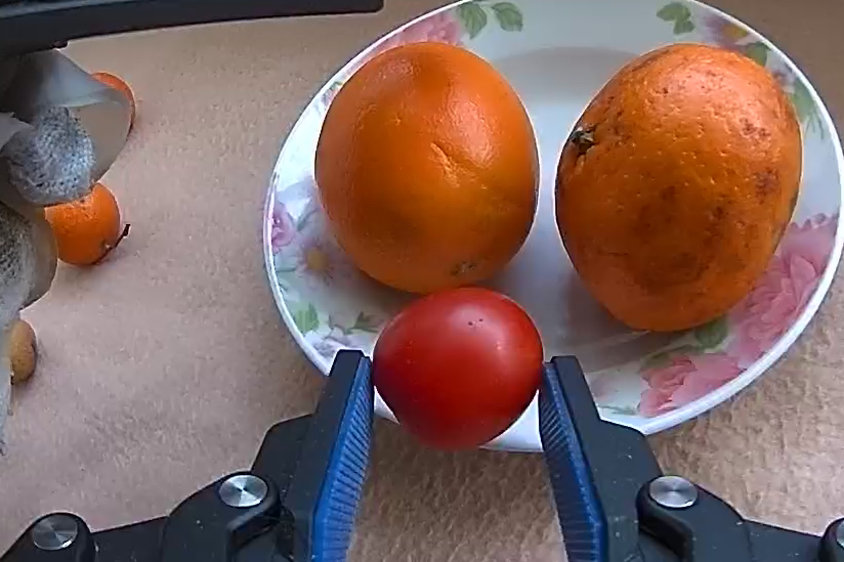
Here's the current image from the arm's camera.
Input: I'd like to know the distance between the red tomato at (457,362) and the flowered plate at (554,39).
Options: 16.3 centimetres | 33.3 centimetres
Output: 16.3 centimetres
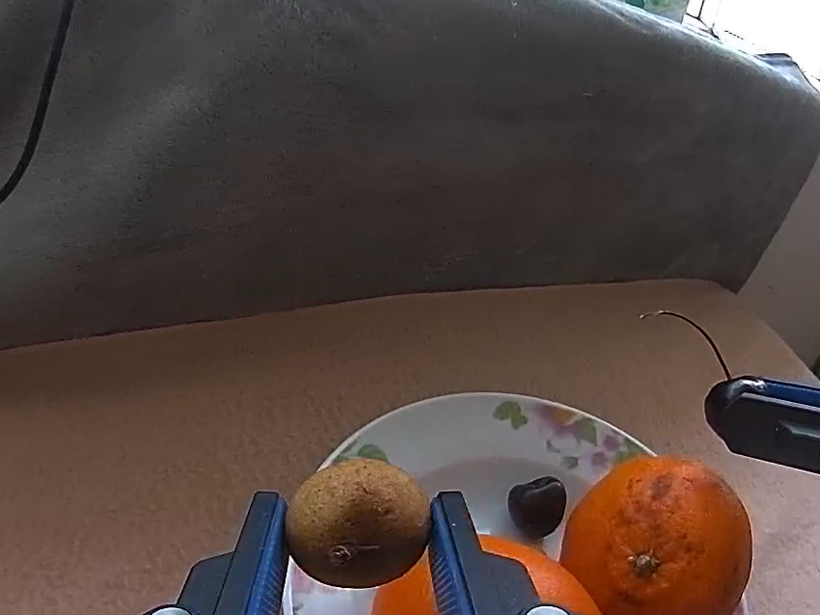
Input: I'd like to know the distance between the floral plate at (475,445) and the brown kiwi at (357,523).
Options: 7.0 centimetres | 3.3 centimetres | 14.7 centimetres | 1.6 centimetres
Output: 14.7 centimetres
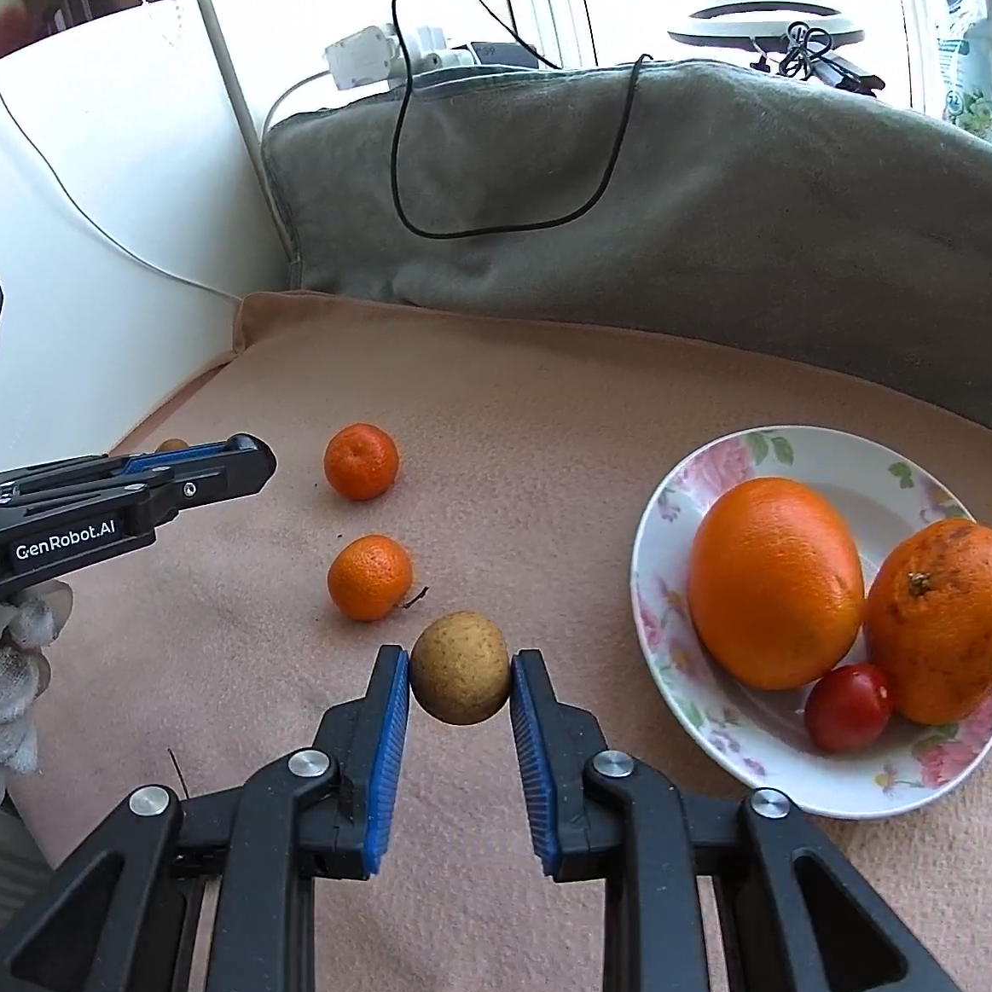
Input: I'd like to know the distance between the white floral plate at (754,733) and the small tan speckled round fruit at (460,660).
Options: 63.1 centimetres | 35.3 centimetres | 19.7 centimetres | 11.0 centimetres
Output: 11.0 centimetres
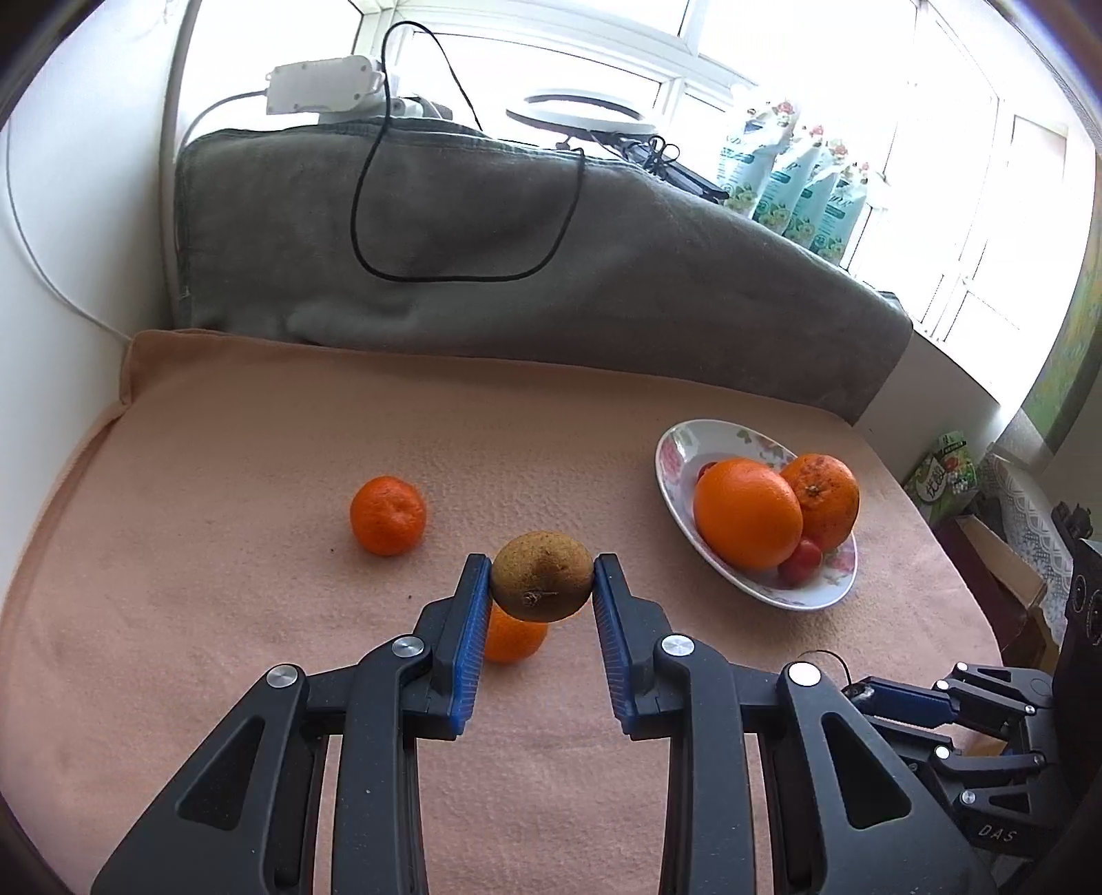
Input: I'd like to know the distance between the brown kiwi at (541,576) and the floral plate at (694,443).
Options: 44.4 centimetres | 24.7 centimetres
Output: 24.7 centimetres
